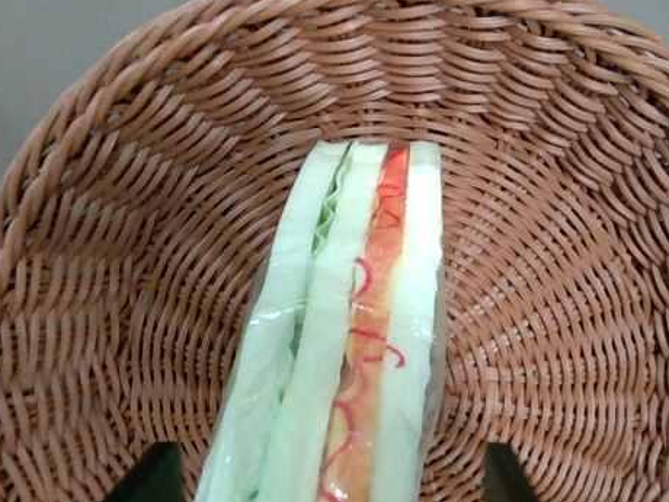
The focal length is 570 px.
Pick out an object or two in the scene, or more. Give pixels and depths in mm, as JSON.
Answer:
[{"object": "sandwich", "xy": [346, 400], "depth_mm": 138}]

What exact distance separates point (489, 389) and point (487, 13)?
139 mm

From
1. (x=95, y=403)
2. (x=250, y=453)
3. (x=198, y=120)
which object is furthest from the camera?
(x=95, y=403)

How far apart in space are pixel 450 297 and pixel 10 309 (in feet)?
0.518

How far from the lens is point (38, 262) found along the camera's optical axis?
0.670ft

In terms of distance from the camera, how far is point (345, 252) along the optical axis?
0.168m

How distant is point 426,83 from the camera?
210 millimetres

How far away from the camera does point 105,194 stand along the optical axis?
0.211m

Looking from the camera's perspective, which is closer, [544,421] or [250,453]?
[250,453]

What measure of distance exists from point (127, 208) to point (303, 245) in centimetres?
8.5

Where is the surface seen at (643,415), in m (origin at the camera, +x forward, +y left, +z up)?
(0.221, -0.128, -0.068)

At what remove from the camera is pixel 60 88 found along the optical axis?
24.1cm

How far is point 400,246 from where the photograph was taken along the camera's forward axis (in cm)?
16.9

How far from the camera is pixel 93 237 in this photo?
0.708 ft

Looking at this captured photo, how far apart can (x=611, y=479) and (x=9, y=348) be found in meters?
0.236

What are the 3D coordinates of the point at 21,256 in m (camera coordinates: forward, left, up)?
(0.198, 0.105, -0.002)

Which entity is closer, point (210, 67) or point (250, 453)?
point (250, 453)

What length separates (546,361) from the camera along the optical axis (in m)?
0.219
